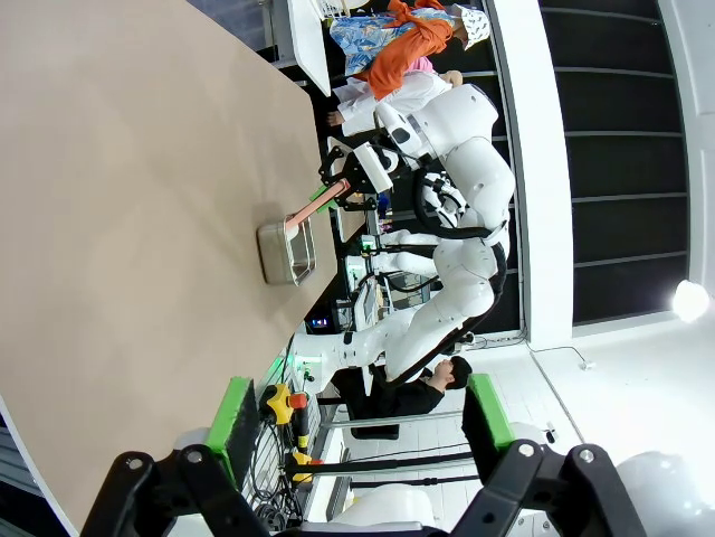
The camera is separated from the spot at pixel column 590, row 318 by 482.4 cm.
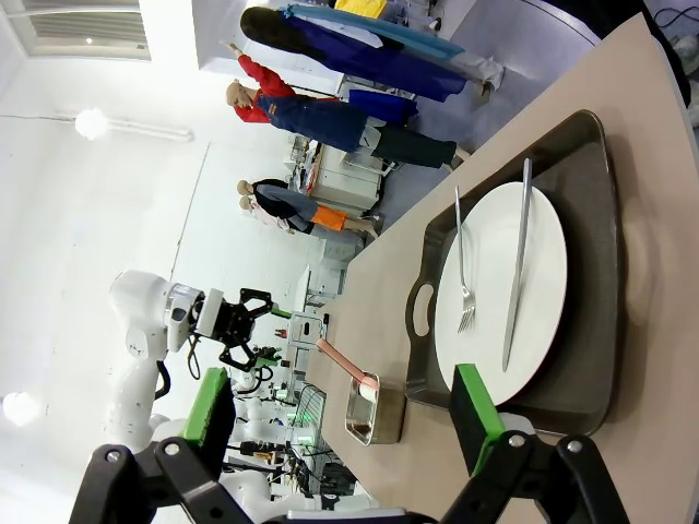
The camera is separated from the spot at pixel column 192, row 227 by 455.8 cm.
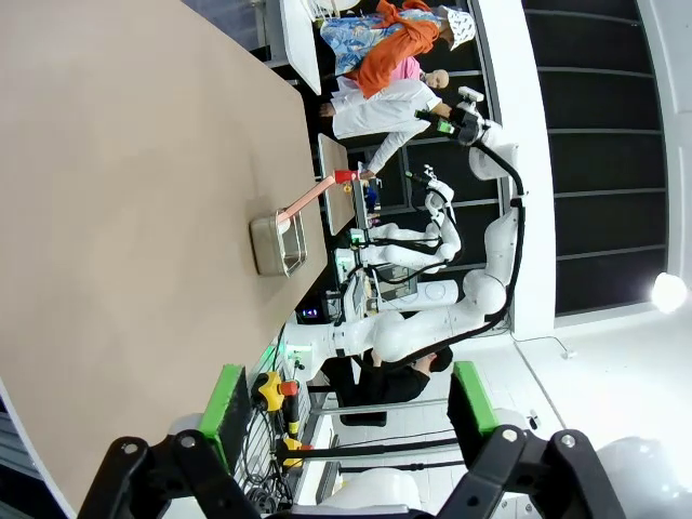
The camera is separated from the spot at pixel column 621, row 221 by 443.9 cm.
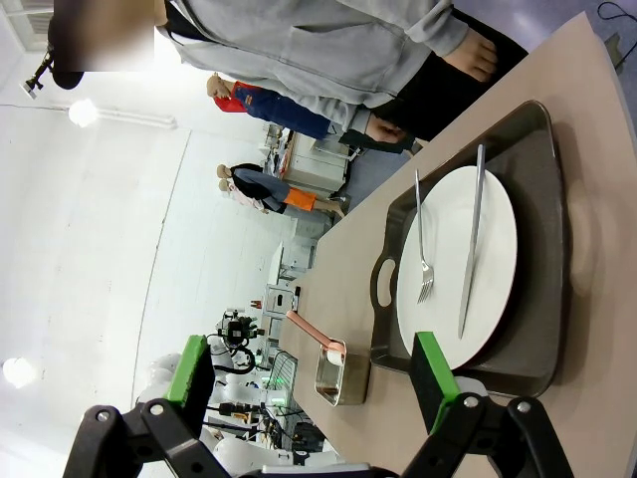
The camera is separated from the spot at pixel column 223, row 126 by 464.6 cm.
